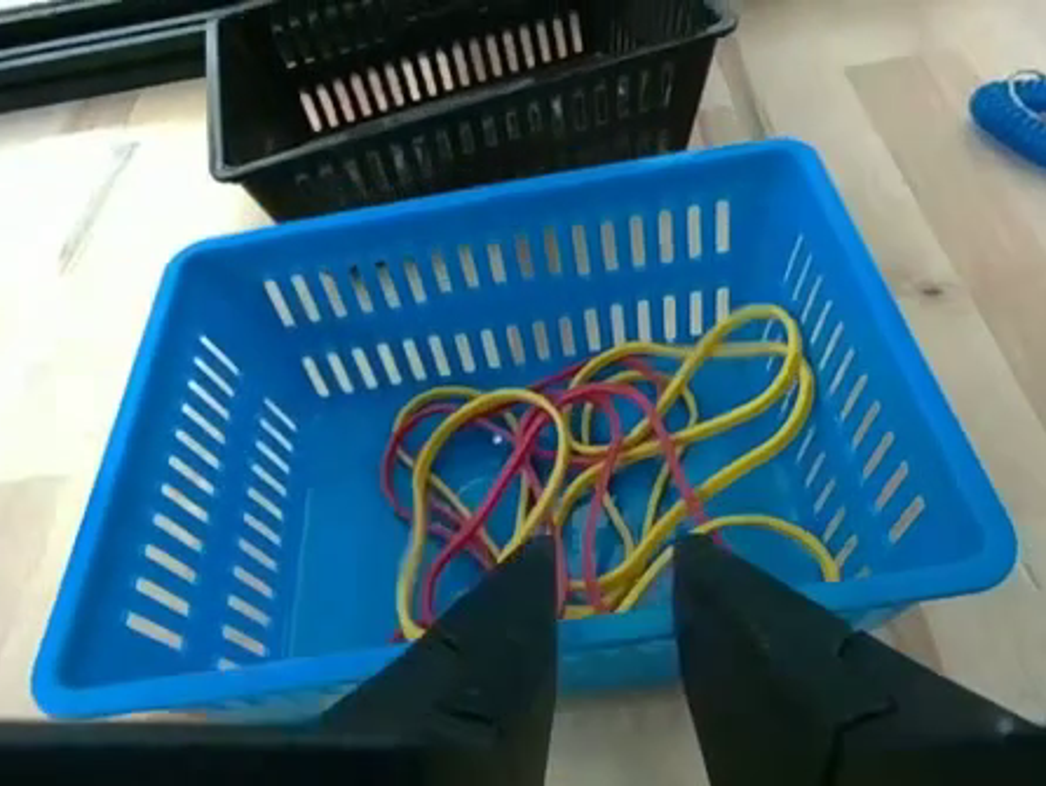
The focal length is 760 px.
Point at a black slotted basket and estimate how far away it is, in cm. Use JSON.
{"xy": [313, 62], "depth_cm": 28.7}
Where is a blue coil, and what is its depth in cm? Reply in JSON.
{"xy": [1009, 102], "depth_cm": 24.8}
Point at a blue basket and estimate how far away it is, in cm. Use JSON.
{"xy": [334, 313], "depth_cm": 19.6}
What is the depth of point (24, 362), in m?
0.255
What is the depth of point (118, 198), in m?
0.307
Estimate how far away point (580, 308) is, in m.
0.200
